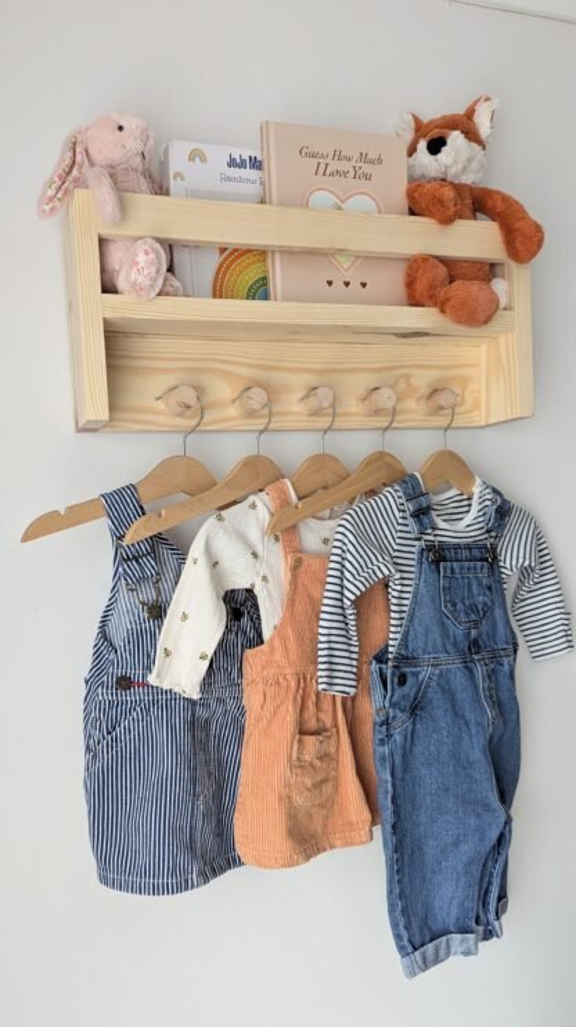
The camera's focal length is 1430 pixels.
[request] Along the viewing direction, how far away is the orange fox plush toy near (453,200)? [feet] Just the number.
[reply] 5
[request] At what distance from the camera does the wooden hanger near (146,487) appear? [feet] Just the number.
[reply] 5
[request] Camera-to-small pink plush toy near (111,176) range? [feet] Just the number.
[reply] 5
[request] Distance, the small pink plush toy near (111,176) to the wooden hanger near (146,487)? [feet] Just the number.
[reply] 1
